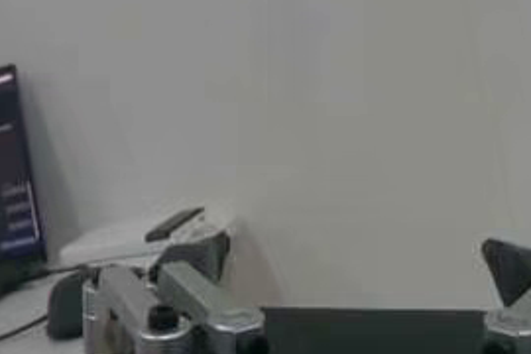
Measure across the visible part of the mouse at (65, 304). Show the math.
Real size ≈ 5.7 cm
Endpoints: (62, 338), (69, 273)
Apparent size = √((69 - 62)² + (338 - 273)²) = 65 px
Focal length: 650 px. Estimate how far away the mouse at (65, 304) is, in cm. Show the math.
Depth = focal length × real size / apparent size = 650 × 5.7 / 65 = 57.0 cm
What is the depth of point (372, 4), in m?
0.73
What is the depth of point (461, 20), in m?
0.71
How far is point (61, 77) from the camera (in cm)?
82.7
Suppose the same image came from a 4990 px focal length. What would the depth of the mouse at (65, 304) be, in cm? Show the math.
Depth = focal length × real size / apparent size = 4990 × 5.7 / 65 = 437.6 cm
